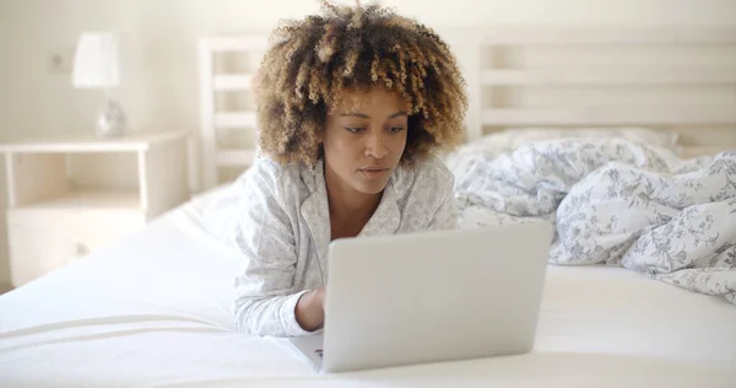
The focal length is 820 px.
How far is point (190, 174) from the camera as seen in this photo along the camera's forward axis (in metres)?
2.97

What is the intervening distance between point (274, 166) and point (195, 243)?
0.68 m

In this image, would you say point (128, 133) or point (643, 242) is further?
point (128, 133)

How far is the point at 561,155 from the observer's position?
1.89m

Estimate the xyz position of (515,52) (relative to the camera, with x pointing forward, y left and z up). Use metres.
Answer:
(2.73, -0.49, 0.47)

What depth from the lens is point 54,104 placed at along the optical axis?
2.98 meters

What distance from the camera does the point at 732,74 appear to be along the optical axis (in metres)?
2.56

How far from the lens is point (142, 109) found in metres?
2.96

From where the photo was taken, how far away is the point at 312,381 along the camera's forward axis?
42.4 inches

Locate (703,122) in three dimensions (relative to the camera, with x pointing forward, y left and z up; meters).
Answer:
(2.60, -1.06, 0.23)

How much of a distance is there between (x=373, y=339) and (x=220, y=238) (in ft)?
3.34

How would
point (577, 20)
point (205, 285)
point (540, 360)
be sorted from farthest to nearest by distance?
point (577, 20), point (205, 285), point (540, 360)

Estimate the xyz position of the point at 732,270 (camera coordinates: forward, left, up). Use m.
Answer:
(1.48, -0.66, -0.14)

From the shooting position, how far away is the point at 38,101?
2.98m

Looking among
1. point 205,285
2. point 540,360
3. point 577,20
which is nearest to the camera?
point 540,360

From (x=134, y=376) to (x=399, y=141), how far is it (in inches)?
20.9

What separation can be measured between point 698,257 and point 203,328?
36.9 inches

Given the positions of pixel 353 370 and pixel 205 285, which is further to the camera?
pixel 205 285

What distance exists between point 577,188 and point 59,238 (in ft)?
5.42

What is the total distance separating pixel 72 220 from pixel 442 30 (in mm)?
1349

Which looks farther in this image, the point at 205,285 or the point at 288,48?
the point at 205,285

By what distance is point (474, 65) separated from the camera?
105 inches

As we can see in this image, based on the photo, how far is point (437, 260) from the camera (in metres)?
0.98
